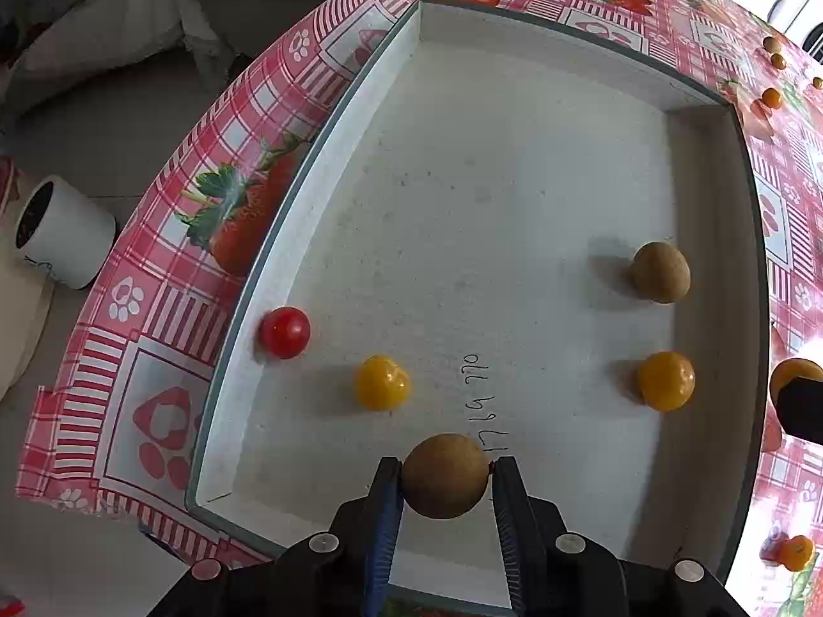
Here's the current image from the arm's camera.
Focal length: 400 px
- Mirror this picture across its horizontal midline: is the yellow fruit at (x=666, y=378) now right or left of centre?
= right
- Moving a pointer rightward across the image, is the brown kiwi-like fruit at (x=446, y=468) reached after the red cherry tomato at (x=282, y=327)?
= yes
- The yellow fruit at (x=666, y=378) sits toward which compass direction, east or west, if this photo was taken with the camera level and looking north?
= east
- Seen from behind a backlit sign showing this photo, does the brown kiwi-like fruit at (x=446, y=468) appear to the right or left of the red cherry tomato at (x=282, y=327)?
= left
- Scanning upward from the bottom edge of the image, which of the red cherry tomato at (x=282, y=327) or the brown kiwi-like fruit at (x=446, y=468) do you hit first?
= the brown kiwi-like fruit
